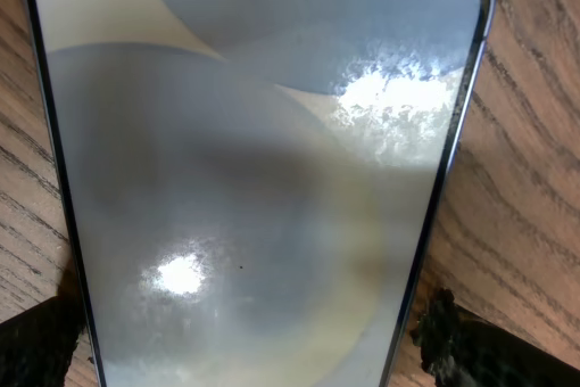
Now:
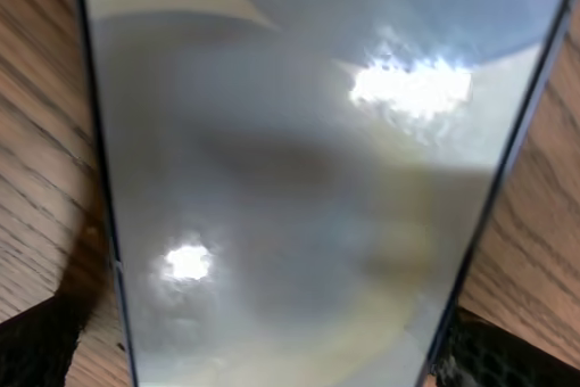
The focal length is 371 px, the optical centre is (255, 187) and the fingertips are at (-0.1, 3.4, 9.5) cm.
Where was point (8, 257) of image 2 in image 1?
out of view
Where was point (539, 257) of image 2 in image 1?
[489, 264]
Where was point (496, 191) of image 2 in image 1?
[440, 191]
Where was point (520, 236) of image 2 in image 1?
[468, 244]
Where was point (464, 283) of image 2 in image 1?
[416, 287]
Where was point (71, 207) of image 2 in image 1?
[39, 226]
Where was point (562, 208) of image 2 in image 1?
[505, 217]
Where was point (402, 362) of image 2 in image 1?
[366, 366]
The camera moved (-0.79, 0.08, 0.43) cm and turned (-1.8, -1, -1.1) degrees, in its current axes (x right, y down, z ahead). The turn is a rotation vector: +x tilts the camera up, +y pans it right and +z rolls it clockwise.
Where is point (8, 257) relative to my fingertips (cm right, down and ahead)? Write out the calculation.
Match in image 1: out of view, so can't triangulate
Depth by eye ≈ 8.9 cm
Right of the camera = (x - centre x) × depth / focal length = (8 - 255) × 8.9 / 371 = -5.9 cm
Down from the camera = (y - centre y) × depth / focal length = (257 - 187) × 8.9 / 371 = 1.7 cm
From the fingertips = (right, down, depth) - fingertips = (-5.9, 1.7, 8.9) - (-0.1, 3.4, 9.5) = (-5.8, -1.7, -0.6) cm
Would the fingertips close on that exact spot? no
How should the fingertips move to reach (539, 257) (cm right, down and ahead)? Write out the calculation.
Match in image 1: (489, 264)
Lens distortion: small
Without the rotation = (489, 264) rotated by (1.8, 1, 1.1) degrees = (495, 257)
Parallax in x = 495 - 539 = -44 px
Pixels from centre = 495 - 255 = 240 px
Depth = (focal length × move right - pixels from centre × move ahead) / parallax = (371 × (-0.79) - 240 × 0.43) / (-44) = (-293.09 - 103.2) / (-44) = -396.29 / (-44) = 9.0 cm
Right of the camera = (x - centre x) × depth / focal length = (539 - 255) × 9.0 / 371 = 6.9 cm
Down from the camera = (y - centre y) × depth / focal length = (257 - 187) × 9.0 / 371 = 1.7 cm
From the fingertips = (right, down, depth) - fingertips = (6.9, 1.7, 9.0) - (-0.1, 3.4, 9.5) = (7.0, -1.7, -0.5) cm
Would the fingertips close on that exact spot? no
